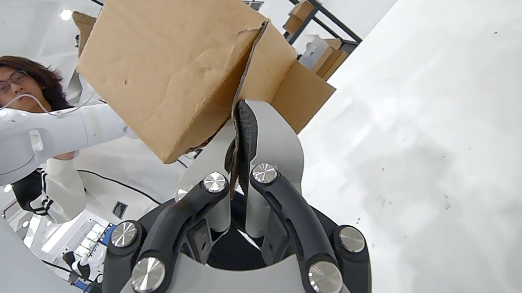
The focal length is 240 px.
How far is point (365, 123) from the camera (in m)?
0.350
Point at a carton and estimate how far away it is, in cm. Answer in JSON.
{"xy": [173, 50], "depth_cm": 11.2}
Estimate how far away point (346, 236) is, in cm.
7.0
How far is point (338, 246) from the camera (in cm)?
6.9
